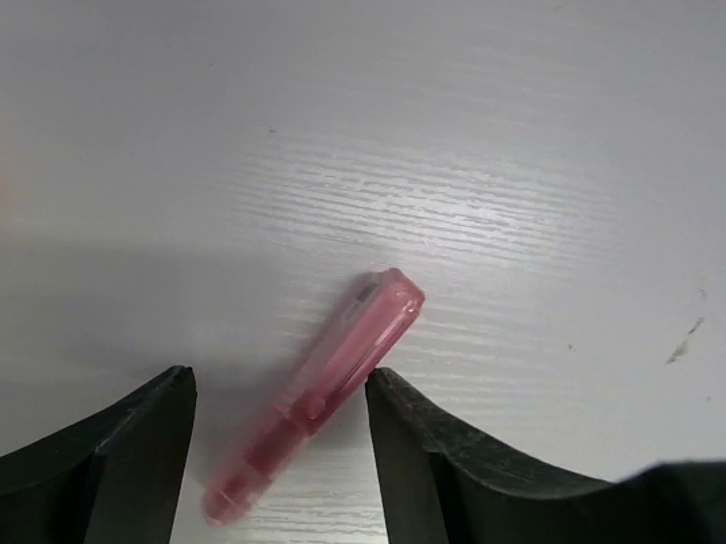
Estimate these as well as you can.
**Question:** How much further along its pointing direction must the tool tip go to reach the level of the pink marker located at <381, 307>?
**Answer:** Approximately 0.4 in.

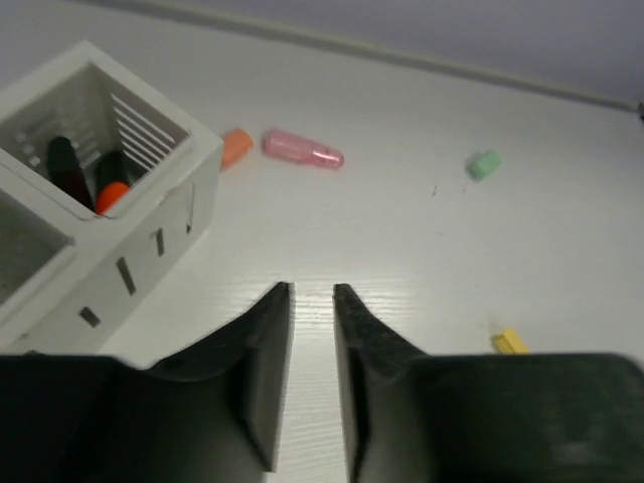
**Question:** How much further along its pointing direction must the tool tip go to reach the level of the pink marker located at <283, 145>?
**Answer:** Approximately 9.8 in.

